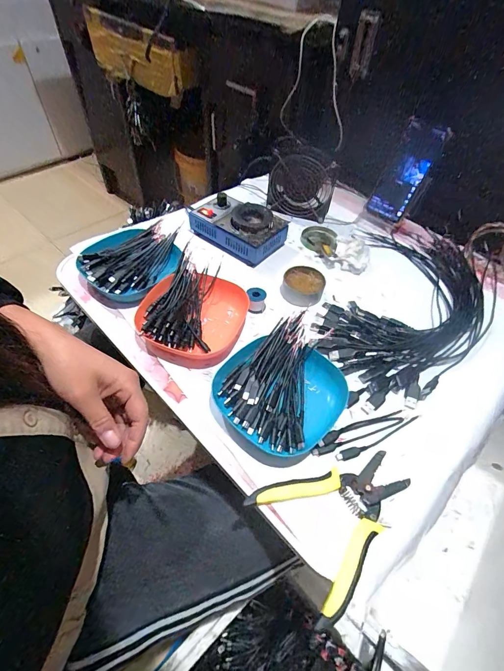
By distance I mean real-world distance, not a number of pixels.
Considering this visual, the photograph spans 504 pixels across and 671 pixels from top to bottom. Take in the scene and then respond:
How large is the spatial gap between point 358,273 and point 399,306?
0.299 feet

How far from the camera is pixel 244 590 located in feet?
1.264

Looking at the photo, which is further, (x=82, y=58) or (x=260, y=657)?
(x=82, y=58)

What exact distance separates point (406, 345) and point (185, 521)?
35.6 centimetres

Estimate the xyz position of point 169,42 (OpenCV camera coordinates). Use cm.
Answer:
(-18.1, -64.2, 74.6)

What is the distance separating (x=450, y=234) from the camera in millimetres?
631

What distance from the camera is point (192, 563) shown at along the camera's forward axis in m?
0.382

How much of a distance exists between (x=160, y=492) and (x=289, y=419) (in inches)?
8.16

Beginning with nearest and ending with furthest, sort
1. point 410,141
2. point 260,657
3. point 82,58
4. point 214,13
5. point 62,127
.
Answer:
point 260,657, point 410,141, point 214,13, point 82,58, point 62,127

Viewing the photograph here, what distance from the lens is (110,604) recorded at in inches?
14.28

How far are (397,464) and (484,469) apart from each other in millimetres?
669

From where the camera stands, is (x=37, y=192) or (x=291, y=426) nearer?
(x=291, y=426)

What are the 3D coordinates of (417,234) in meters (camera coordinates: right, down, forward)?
(0.310, -0.189, 0.637)

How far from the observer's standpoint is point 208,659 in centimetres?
45.8

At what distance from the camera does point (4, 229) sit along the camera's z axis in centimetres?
159.4

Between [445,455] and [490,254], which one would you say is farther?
[490,254]

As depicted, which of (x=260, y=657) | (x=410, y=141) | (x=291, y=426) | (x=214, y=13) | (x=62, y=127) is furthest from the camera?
(x=62, y=127)

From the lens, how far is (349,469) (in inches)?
14.18

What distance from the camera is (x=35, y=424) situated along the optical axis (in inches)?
10.54

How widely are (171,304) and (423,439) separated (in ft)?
1.180

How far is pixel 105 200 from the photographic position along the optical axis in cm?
156.0

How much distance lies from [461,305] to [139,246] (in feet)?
1.679

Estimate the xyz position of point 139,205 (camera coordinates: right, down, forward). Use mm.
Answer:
(-501, -579, 1517)
